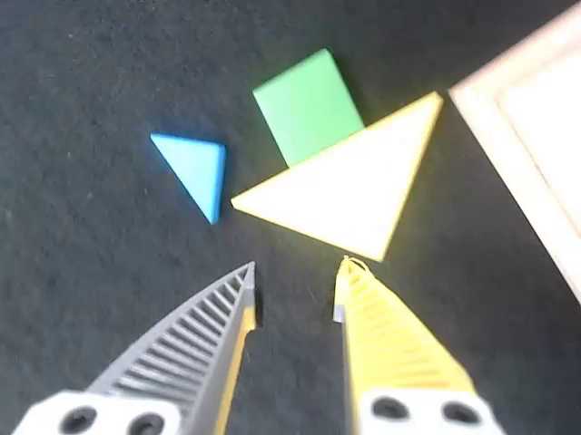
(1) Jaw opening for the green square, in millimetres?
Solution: 34 mm
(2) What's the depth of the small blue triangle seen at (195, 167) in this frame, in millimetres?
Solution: 183 mm
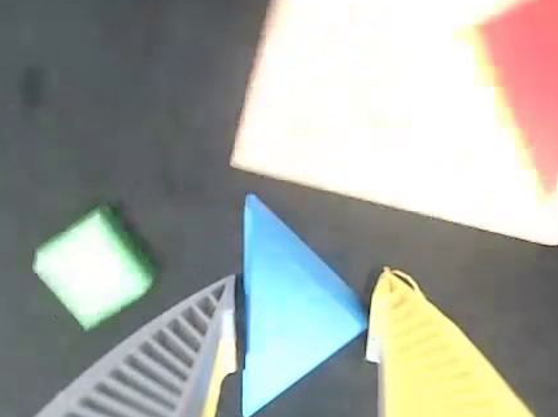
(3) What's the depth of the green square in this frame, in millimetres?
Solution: 234 mm
